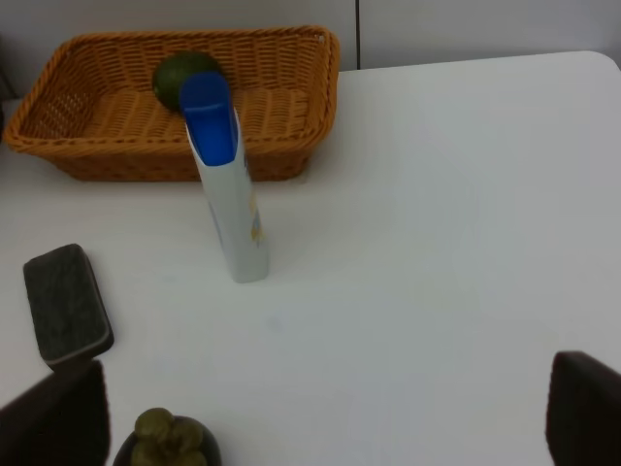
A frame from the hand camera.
Distance from the fingertips to the white bottle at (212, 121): 263mm.
